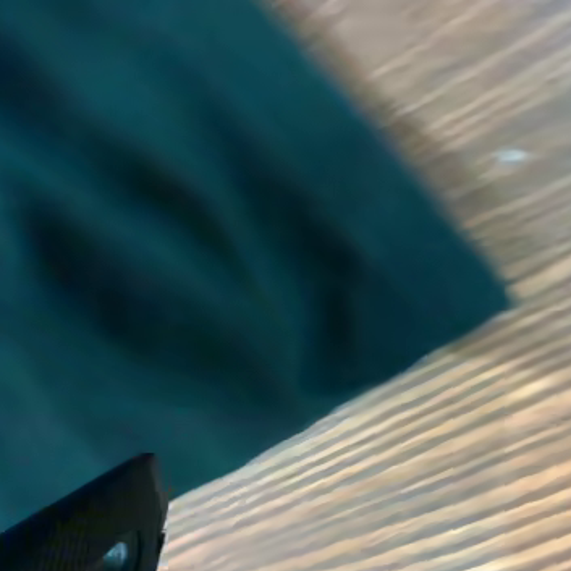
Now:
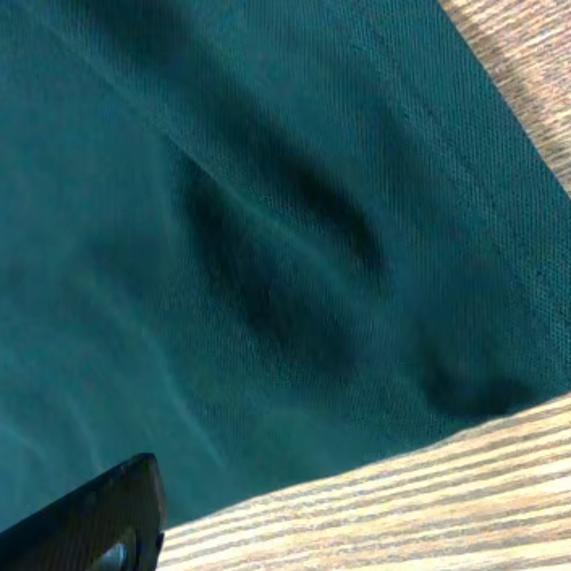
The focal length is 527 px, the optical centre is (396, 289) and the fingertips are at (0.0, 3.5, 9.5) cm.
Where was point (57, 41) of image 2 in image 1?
out of view
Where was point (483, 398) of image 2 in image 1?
[363, 369]
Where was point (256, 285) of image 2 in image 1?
[107, 287]
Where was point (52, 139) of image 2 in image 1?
out of view
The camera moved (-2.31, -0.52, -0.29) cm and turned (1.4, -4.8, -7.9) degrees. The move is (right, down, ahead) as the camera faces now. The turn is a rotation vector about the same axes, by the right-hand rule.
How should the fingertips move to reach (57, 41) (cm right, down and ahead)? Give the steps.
Same point in image 1: out of view, so can't triangulate
Estimated depth ≈ 14.2 cm
Right of the camera ≈ -9.3 cm
Down from the camera ≈ -6.8 cm
From the fingertips = (right, down, depth) − fingertips = (-9.3, -6.8, 14.2) − (0.0, 3.5, 9.5) = (-9.3, -10.3, 4.7) cm
If I closed now, would that point be between the fingertips? no
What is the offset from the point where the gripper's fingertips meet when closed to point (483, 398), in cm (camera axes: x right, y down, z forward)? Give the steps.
Same point in image 1: (363, 369)
Lens distortion: small
With the camera's turn undone = (363, 369) rotated by (-1.4, 4.8, 7.9) degrees = (395, 380)
Parallax in x = 395 − 483 = -88 px
Pixels from centre = 395 − 396 = -1 px
Depth = (focal length × move right − pixels from centre × move ahead) ÷ parallax = (527 × (-2.31) − (-1) × (-0.29)) ÷ (-88) = (-1217.37 − 0.29) ÷ (-88) = -1217.66 ÷ (-88) = 13.8 cm
Right of the camera = (x − centre x) × depth ÷ focal length = (483 − 396) × 13.8 ÷ 527 = 2.3 cm
Down from the camera = (y − centre y) × depth ÷ focal length = (398 − 289) × 13.8 ÷ 527 = 2.9 cm
From the fingertips = (right, down, depth) − fingertips = (2.3, 2.9, 13.8) − (0.0, 3.5, 9.5) = (2.3, -0.6, 4.3) cm
If I closed now, would that point be between the fingertips? no
